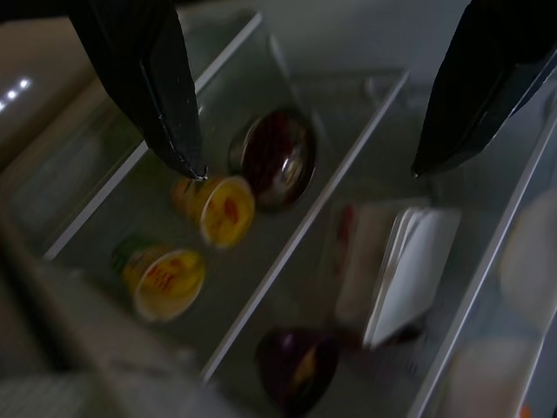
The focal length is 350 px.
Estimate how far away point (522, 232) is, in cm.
32.8
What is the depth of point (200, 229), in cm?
45.6
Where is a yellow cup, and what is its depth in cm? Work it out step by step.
Position in the image: (163, 276)
Endpoints: (116, 271), (198, 293)
Size in pixels = √((198 − 116)² + (293 − 271)²) = 85 px
Physical size ≈ 11.5 cm
Depth = focal length × physical size ÷ size in pixels = 350 × 11.5 ÷ 85 = 47.4 cm
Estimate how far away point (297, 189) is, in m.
0.590
